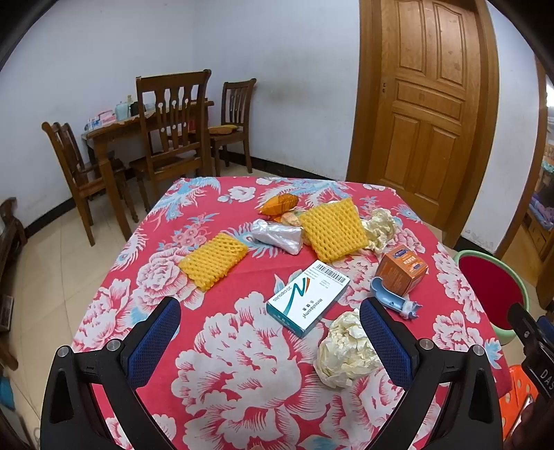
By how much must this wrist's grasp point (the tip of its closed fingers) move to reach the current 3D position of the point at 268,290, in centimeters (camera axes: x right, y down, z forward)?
(-0.5, 2.9, 11.4)

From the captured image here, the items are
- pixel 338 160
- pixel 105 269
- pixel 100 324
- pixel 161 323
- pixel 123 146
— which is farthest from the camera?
pixel 123 146

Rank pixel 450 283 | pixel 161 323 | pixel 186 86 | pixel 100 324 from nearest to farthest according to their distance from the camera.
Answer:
pixel 161 323
pixel 100 324
pixel 450 283
pixel 186 86

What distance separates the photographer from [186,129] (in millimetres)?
1001

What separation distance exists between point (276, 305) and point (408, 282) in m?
0.15

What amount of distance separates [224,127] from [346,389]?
6.439 ft

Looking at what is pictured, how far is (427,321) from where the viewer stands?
19.8cm

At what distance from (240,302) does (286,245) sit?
0.10 metres

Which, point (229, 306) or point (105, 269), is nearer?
point (229, 306)

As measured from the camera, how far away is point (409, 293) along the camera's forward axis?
0.773 ft

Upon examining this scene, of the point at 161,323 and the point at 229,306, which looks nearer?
the point at 161,323

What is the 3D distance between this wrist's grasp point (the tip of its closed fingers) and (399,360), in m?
0.09

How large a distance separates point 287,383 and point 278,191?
14.73 inches

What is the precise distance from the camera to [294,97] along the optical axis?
146.4 cm

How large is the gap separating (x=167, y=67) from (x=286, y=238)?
2778 mm

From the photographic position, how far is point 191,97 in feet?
3.36

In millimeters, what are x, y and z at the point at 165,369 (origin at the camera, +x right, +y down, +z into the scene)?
(-102, 128, 158)

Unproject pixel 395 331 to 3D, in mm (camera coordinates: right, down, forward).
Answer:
(52, 40, 73)

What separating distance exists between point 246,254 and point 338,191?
29.2 centimetres

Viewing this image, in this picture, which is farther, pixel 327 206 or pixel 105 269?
pixel 105 269

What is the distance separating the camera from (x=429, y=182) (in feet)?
4.16

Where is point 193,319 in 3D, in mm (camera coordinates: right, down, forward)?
(-86, 89, 208)

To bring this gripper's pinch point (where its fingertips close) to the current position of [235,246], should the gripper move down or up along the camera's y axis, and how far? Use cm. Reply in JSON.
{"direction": "up", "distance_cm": 2.2}

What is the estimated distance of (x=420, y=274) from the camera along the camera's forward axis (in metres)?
0.21

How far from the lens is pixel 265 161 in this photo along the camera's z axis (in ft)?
6.50

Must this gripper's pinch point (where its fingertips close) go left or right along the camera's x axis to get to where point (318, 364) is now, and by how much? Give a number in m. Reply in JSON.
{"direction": "right", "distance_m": 0.040}

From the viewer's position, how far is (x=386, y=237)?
11.49 inches
